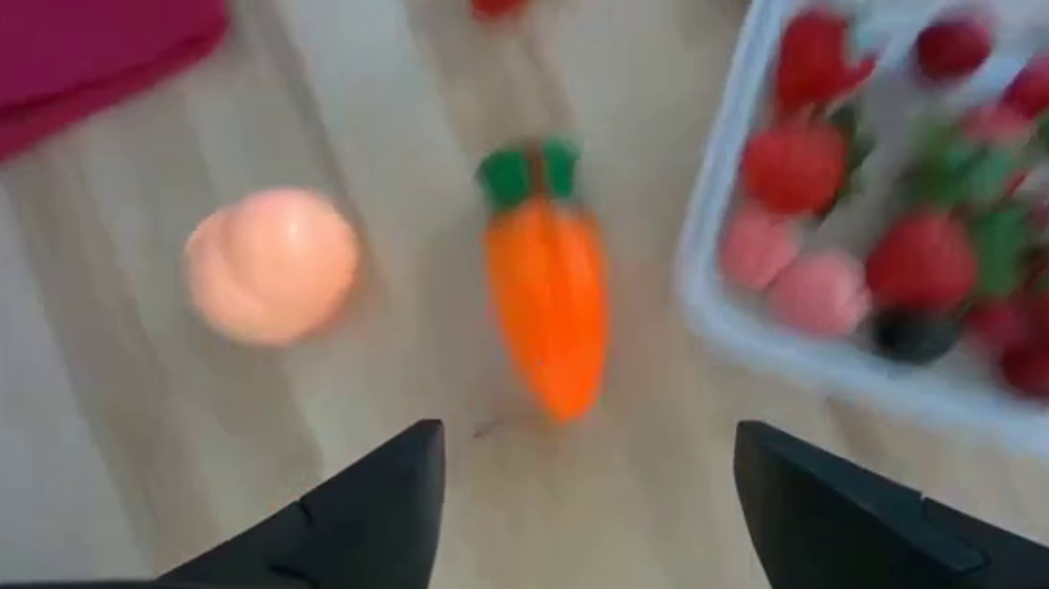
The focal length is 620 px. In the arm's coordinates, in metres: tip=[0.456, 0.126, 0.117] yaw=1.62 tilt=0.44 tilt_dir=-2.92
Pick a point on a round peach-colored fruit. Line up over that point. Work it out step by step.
Round peach-colored fruit: at (273, 254)
Going straight down, the gripper lands at: (606, 416)
Offset right in the picture: about -0.115 m
Offset up in the picture: about 0.058 m
Picture right, in the arm's axes = (cos(yaw), sin(yaw)) = (cos(1.62), sin(1.62)) = (-0.049, 0.999)
Picture up, in the arm's axes = (-sin(yaw), cos(yaw)) = (-0.999, -0.049)
Move = offset right * picture right + offset up * picture up = -0.115 * (-0.049, 0.999) + 0.058 * (-0.999, -0.049) = (-0.052, -0.118) m
Target = tip + move = (0.456, 0.126) + (-0.052, -0.118) = (0.404, 0.008) m
Length of the move = sqrt((-0.052)^2 + (-0.118)^2) = 0.129 m
Lined up before moving (within 0.02 m)? 0.129 >= 0.02, so no
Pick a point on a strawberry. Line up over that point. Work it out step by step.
Strawberry: at (922, 269)
Going straight down, the gripper lands at: (606, 416)
Offset right in the picture: about 0.111 m
Offset up in the picture: about 0.054 m
Picture right, in the arm's axes = (cos(yaw), sin(yaw)) = (cos(1.62), sin(1.62)) = (-0.049, 0.999)
Picture up, in the arm's axes = (-sin(yaw), cos(yaw)) = (-0.999, -0.049)
Move = offset right * picture right + offset up * picture up = 0.111 * (-0.049, 0.999) + 0.054 * (-0.999, -0.049) = (-0.059, 0.108) m
Target = tip + move = (0.456, 0.126) + (-0.059, 0.108) = (0.397, 0.234) m
Length of the move = sqrt((-0.059)^2 + 0.108^2) = 0.123 m
Lined up before moving (within 0.02 m)? 0.123 >= 0.02, so no
